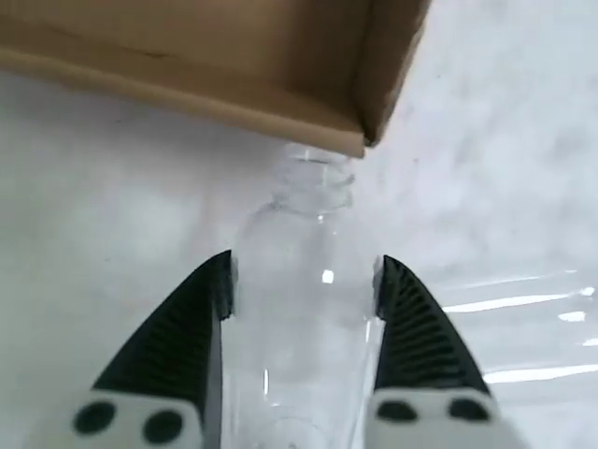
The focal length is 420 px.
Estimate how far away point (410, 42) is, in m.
0.089
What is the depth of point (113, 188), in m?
0.152
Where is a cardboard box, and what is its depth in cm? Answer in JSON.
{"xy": [308, 72], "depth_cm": 13.8}
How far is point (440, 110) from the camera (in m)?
0.138
